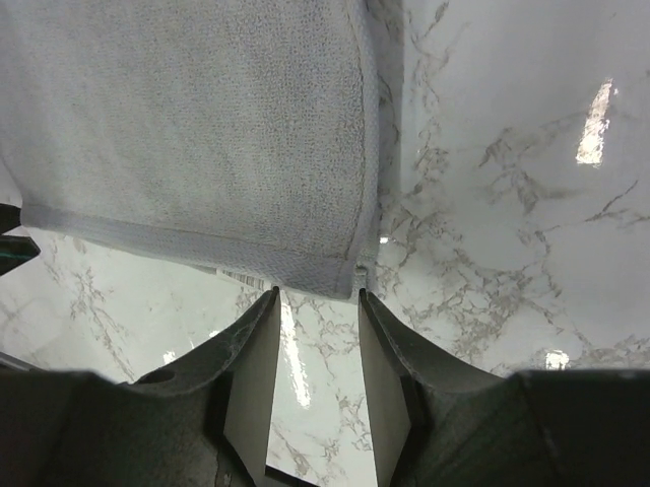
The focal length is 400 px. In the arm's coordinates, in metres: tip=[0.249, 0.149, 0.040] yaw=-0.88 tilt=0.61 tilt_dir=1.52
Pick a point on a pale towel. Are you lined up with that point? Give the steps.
Pale towel: pixel (195, 132)
Where the gripper would land if lowered vertically: (332, 284)
Gap right in the image ≈ -0.069 m
Gap up in the image ≈ 0.052 m
Image right, in the arm's axes = (cos(yaw), sin(yaw)) = (cos(-0.88), sin(-0.88)) = (0.637, -0.771)
Image up, in the arm's axes = (-sin(yaw), cos(yaw)) = (0.771, 0.637)
Move = gap right · image right + gap up · image up = -0.069 · (0.637, -0.771) + 0.052 · (0.771, 0.637) = (-0.004, 0.086) m
Target = tip + move = (0.249, 0.149) + (-0.004, 0.086) = (0.245, 0.235) m
Length of the move = √((-0.004)² + 0.086²) = 0.086 m
Lined up (within 0.02 m)? 0.086 ≥ 0.02, so no
